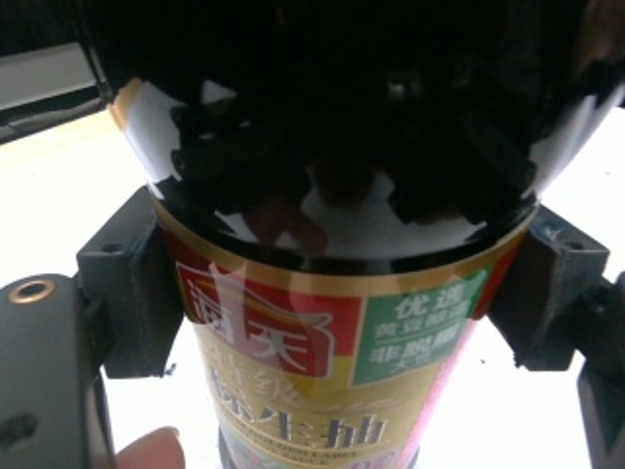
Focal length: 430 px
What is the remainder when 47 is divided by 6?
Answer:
The remainder is 5.
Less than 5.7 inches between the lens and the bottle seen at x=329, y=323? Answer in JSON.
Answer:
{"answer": true}
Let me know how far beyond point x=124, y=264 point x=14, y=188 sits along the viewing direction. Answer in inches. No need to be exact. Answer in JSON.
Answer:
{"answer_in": 10}
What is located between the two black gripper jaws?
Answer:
A dark bottle with a colourful label.
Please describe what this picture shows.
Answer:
A dark glass bottle with a red, green and gold label bearing Chinese characters is positioned between two black gripper jaws, with a fingertip visible near the bottom edge.
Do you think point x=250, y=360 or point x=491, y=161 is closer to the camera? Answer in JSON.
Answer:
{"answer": "point x=491, y=161"}
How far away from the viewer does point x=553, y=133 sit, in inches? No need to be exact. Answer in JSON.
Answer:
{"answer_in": 2}
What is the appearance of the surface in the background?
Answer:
A bright white surface.
